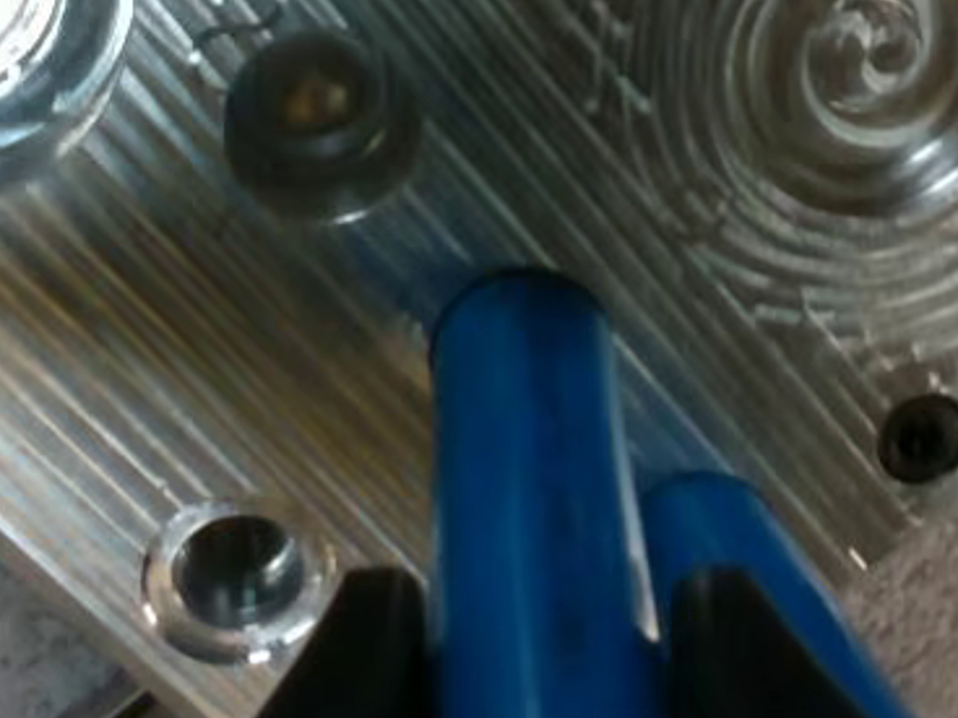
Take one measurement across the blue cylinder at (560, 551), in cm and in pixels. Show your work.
Actual size: about 1.5 cm
Endpoints: (438, 553), (638, 550)
Size in the image = sqrt((638 - 438)^2 + (553 - 550)^2) = 200 px
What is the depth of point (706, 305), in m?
0.160
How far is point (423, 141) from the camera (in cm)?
15.0
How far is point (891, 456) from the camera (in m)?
0.169
